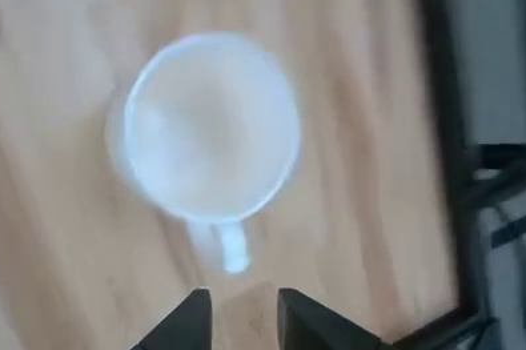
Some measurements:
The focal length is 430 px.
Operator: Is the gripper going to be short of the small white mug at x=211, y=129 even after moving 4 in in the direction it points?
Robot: yes
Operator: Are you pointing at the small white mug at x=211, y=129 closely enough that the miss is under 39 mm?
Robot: yes
